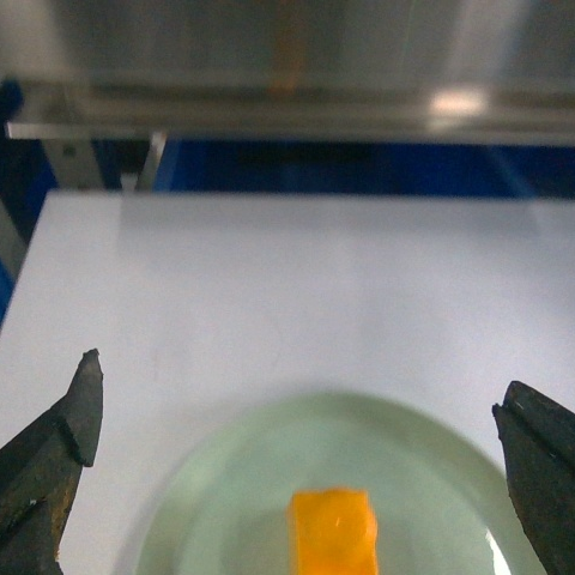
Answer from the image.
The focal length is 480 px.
### Find the pale green plate. Give the pixel, then the depth in mm. If it isn't there, say "none".
231,504, 229 mm

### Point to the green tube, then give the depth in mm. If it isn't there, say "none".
none

### Point to the yellow block, then give the depth in mm. If it isn't there, say "none".
334,532, 176 mm

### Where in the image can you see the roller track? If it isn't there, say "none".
none

